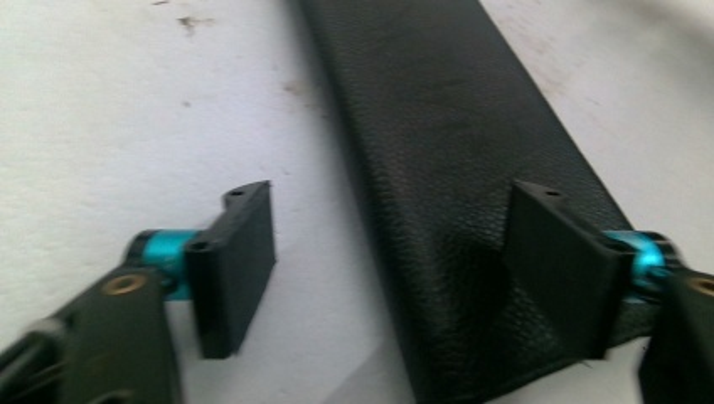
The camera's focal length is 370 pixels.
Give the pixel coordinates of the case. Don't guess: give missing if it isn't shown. [447, 169]
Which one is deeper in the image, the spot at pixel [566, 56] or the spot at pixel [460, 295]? spot at pixel [566, 56]
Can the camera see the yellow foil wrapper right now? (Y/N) N
